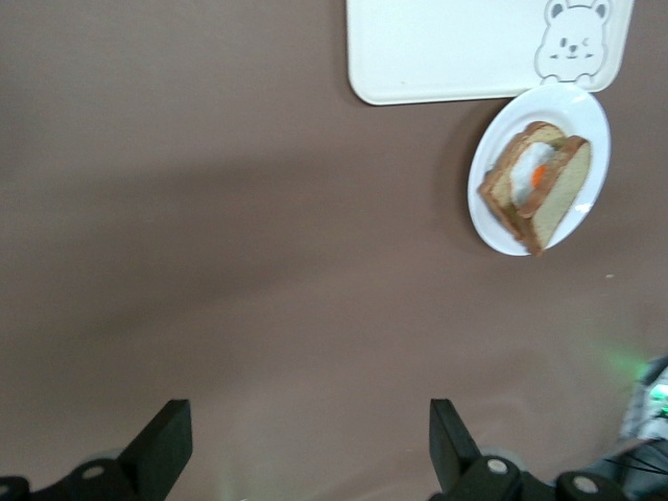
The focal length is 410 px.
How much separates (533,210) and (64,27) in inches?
19.72

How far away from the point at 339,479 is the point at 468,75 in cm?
61.1

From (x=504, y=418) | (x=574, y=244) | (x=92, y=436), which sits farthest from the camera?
(x=504, y=418)

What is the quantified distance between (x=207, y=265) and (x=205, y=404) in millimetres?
189

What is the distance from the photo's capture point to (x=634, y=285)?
720 millimetres

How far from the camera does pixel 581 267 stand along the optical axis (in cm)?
65.5

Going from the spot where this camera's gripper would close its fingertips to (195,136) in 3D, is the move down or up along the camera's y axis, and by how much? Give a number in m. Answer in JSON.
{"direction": "up", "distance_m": 0.180}

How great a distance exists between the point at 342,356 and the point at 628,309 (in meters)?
0.563

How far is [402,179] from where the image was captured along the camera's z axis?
1.609 ft

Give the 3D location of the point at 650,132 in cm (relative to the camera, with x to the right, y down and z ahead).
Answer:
(46.9, -18.4, 60.0)

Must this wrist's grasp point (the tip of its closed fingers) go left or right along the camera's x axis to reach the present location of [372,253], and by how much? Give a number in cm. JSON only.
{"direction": "right", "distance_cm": 5.4}

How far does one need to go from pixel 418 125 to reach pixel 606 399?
732mm

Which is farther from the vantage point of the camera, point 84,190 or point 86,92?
point 84,190

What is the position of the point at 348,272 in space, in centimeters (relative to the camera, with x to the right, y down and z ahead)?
(1.3, 2.3, 51.1)

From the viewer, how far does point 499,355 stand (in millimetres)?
663

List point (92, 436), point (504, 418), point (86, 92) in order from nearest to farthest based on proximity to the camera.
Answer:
1. point (86, 92)
2. point (92, 436)
3. point (504, 418)

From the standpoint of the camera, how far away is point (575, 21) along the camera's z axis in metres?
0.490

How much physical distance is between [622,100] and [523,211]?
0.254m

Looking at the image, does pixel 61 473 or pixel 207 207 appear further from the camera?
pixel 61 473

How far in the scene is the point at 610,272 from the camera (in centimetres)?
68.3

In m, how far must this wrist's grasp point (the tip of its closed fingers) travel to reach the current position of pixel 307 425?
0.452

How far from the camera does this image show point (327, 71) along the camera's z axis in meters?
0.418

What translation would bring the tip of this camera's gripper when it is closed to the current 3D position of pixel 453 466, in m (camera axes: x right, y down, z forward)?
(0.044, -0.001, -0.048)

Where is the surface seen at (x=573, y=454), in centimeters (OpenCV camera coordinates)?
(50.5, 42.7, 85.7)

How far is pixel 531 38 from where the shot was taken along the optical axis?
1.571 ft

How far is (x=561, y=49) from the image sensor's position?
497 mm
